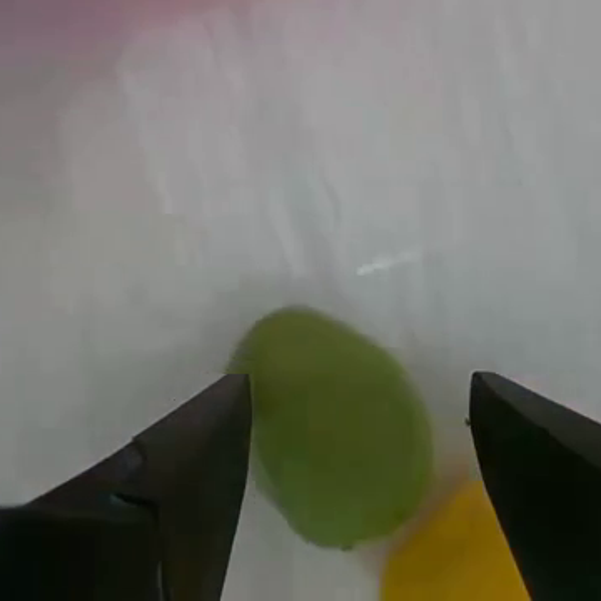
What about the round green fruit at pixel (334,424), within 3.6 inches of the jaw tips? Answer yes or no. Yes
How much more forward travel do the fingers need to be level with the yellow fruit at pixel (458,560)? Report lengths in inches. 0.7
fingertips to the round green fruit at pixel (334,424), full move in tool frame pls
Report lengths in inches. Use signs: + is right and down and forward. (-0.2, 1.1, 1.2)
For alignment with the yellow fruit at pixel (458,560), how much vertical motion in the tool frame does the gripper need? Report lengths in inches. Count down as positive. 2.4
